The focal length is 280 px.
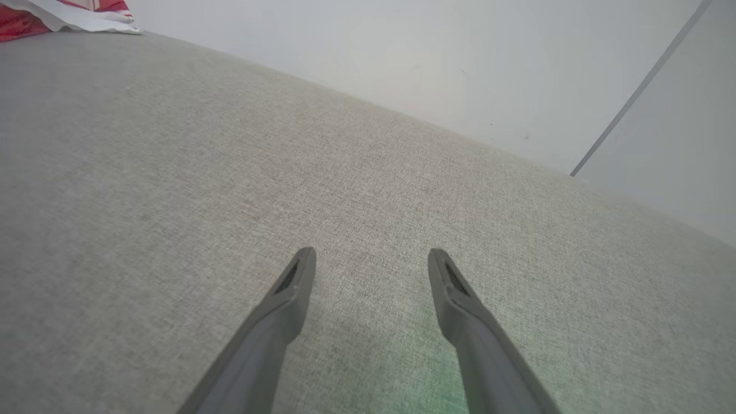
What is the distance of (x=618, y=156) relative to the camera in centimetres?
46.6

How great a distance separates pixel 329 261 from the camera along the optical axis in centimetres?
13.1

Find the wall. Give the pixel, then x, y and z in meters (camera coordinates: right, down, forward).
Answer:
(403, 62), at (0.066, -0.252, 0.494)

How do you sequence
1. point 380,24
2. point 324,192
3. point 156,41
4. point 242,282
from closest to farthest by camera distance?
point 242,282 → point 324,192 → point 156,41 → point 380,24

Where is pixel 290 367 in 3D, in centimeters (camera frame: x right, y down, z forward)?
(-2.6, 5.6, 9.8)

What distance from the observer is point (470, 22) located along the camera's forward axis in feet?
1.406

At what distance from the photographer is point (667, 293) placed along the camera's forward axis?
6.64 inches

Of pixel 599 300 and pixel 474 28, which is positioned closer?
pixel 599 300

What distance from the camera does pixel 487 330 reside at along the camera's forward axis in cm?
6.9

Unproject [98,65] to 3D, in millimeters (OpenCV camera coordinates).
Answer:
(-242, -128, 244)

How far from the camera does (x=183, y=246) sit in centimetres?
12.2

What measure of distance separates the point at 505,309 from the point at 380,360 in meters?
0.066

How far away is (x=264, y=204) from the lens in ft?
0.489

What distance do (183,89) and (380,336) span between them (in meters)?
0.247

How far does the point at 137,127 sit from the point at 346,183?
0.140 meters

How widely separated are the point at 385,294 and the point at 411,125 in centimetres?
20.3

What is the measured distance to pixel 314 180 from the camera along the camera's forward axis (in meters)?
0.172

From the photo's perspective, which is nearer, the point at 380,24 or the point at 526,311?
the point at 526,311
